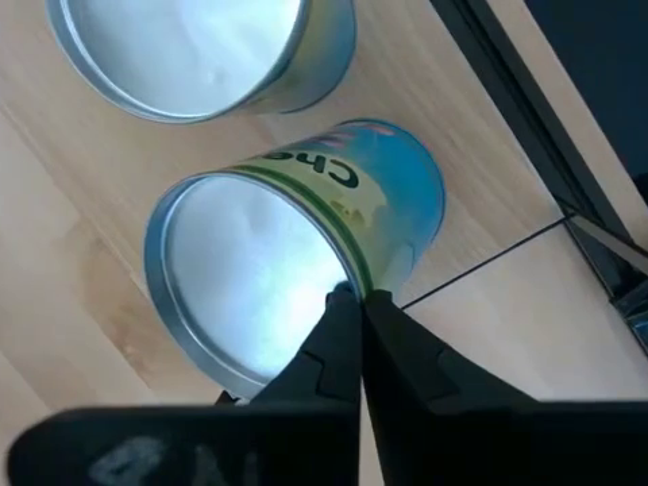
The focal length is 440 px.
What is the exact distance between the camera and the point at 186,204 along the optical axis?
0.115 meters

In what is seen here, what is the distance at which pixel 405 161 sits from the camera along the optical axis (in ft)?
0.518

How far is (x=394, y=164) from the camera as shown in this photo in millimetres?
149

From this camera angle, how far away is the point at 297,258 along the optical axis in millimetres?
113

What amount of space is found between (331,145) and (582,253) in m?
0.172

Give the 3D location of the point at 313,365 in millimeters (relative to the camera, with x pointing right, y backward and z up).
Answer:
(-2, -68, -19)

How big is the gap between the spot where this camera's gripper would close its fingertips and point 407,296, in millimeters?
111

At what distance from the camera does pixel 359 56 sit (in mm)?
188

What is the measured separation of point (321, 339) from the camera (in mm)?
78

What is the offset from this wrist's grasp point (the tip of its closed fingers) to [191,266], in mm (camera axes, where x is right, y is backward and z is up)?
(-45, -12, 11)

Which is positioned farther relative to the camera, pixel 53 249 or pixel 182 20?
pixel 53 249

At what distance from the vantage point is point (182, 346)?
5.08 inches

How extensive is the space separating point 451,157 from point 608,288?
11.7cm

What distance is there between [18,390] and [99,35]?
1.132ft

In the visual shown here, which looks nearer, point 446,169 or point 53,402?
point 446,169

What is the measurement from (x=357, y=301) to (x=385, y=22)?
13.7cm

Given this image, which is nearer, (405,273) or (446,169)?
(405,273)

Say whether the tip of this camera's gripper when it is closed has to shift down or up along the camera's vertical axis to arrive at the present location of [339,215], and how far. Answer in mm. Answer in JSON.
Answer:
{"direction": "up", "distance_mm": 24}

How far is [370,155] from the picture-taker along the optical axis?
0.463ft

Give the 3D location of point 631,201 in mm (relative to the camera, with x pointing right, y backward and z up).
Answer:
(149, -213, 20)

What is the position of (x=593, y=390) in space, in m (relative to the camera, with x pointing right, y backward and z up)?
(0.157, -0.257, -0.086)

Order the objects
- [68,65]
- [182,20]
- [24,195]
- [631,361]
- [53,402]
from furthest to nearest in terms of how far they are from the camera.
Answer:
[53,402] → [24,195] → [631,361] → [68,65] → [182,20]

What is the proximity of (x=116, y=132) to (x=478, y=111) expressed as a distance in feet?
0.570

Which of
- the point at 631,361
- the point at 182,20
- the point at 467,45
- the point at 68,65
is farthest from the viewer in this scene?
the point at 631,361

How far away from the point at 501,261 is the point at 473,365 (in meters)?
0.191

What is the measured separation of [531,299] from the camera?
248 mm

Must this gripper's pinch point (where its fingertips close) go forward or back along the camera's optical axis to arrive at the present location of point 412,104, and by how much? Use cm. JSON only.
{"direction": "forward", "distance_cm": 8.0}
